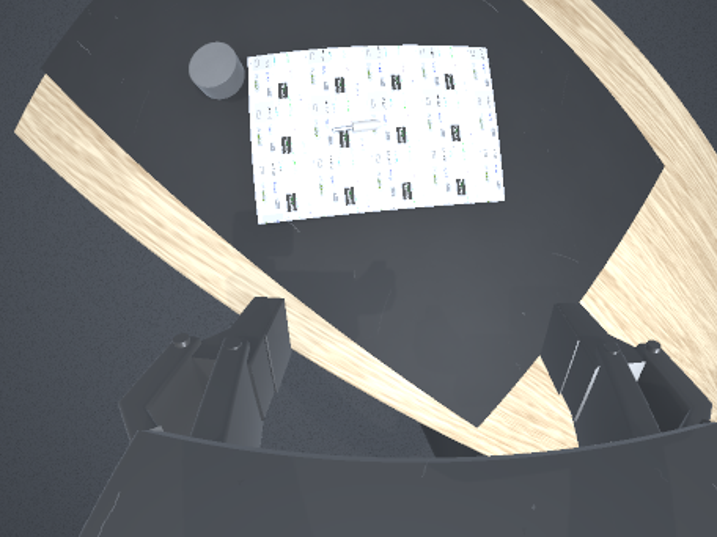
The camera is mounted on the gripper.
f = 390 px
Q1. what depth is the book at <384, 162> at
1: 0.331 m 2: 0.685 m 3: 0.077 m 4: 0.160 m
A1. 1

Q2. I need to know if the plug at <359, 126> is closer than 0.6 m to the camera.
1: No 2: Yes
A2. 2

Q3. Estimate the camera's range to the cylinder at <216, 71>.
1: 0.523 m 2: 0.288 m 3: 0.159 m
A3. 2

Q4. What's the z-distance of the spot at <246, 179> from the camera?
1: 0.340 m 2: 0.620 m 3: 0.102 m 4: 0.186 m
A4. 1

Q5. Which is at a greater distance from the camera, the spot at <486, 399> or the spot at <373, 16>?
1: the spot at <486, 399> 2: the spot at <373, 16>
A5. 1

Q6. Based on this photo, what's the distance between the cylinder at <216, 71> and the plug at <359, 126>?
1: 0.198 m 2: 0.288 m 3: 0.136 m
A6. 3

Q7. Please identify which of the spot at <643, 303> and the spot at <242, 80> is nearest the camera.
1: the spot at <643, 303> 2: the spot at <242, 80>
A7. 2

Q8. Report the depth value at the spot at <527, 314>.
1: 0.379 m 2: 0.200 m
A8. 1

